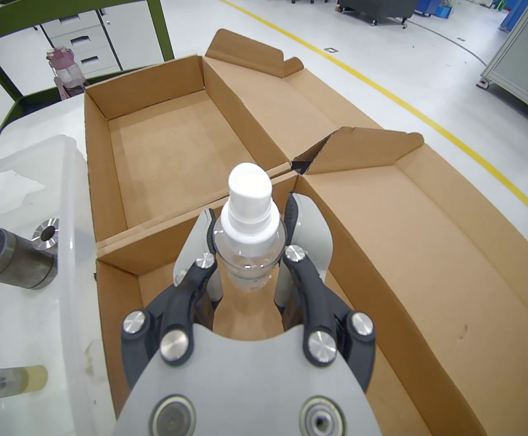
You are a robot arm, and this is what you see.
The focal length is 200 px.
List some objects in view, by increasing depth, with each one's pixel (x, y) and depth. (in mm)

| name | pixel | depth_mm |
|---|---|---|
| open cardboard box | [441, 275] | 182 |
| silver metal ring | [45, 237] | 205 |
| pink water bottle | [70, 81] | 619 |
| white drawer cabinet | [64, 25] | 1109 |
| white drawer cabinet | [80, 41] | 1215 |

